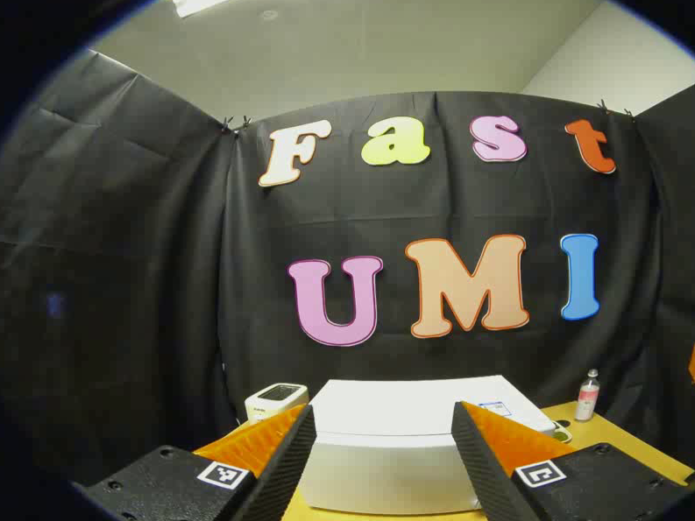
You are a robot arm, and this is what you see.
How much farther than the white microwave oven at pixel x=388, y=447 is the surface at x=431, y=422 from the camera? Use a full sentence.
From the viewpoint, the surface at x=431, y=422 is farther than the white microwave oven at pixel x=388, y=447 by approximately 4.7 centimeters.

The surface at x=271, y=135 — depth? Use a full sentence.
The depth of the surface at x=271, y=135 is 105.5 centimeters.

How far is the surface at x=180, y=401 from where the picture was taken? Use a full sentence.
The distance from the camera to the surface at x=180, y=401 comes out to 70.1 centimeters.

Which is further off, the surface at x=376, y=370 or the surface at x=414, y=123? Use a full sentence.
Of the pair the surface at x=376, y=370 and the surface at x=414, y=123, the one farther out is the surface at x=414, y=123.

How far from the camera would you say the surface at x=426, y=402 is? Use a full sentence.
In camera coordinates, the surface at x=426, y=402 has a depth of 43.9 centimeters.

depth of the surface at x=430, y=386
Use a full sentence.
By my estimate, the surface at x=430, y=386 is 52.0 centimeters from the camera.

